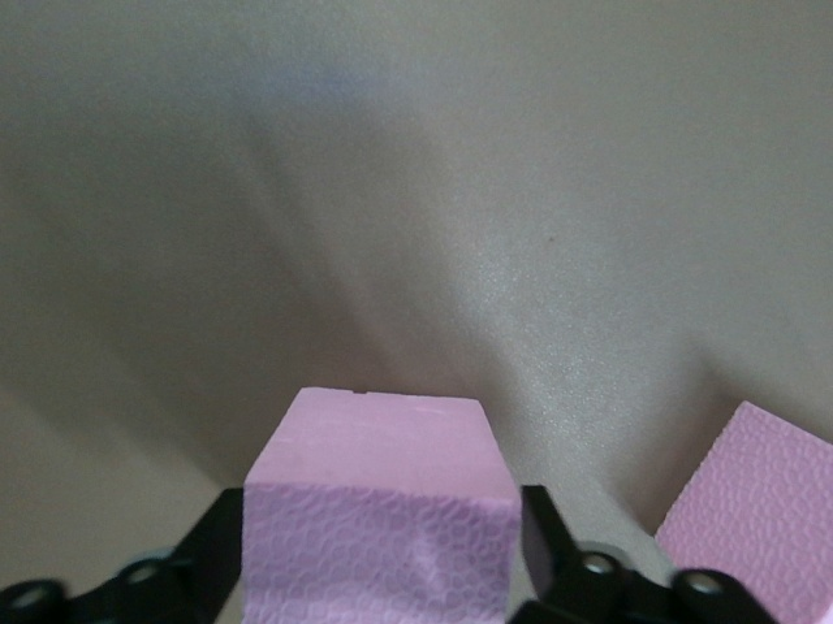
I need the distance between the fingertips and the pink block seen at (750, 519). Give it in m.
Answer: Roughly 0.111 m.
